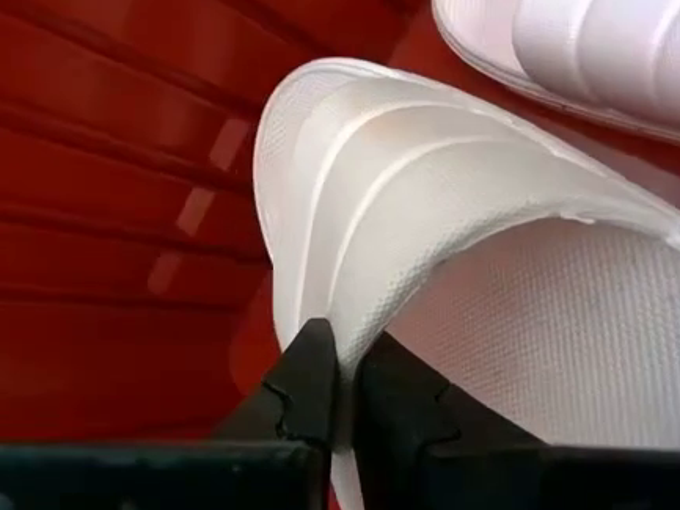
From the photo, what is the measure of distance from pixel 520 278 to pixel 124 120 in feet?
0.456

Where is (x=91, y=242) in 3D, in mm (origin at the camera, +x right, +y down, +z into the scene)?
(-97, -5, 189)

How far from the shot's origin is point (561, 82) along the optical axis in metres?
0.168

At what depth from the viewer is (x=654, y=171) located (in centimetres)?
17.1

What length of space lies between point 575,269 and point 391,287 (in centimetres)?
6.0

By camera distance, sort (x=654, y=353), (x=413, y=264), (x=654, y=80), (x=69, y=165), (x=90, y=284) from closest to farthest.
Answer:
(x=413, y=264) → (x=654, y=353) → (x=654, y=80) → (x=69, y=165) → (x=90, y=284)

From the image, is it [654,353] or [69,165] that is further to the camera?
[69,165]

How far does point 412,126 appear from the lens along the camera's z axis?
0.402 feet

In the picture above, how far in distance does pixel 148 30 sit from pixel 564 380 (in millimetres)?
161

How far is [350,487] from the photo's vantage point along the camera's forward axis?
0.092 metres

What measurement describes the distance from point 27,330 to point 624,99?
216 millimetres

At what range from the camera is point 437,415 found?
0.067m

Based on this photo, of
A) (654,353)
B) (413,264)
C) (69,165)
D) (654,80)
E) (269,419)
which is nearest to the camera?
(269,419)

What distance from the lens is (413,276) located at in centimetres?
8.5

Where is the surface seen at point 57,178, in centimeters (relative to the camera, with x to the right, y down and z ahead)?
(-9.9, -2.7, 16.8)

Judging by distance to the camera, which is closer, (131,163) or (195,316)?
(131,163)

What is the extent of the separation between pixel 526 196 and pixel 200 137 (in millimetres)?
140

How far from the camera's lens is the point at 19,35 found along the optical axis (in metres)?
0.139

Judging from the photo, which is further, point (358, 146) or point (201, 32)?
point (201, 32)

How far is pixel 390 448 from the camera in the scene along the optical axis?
68mm

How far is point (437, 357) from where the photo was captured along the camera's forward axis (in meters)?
0.140

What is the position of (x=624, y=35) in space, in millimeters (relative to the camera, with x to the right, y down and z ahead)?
(73, -57, 139)
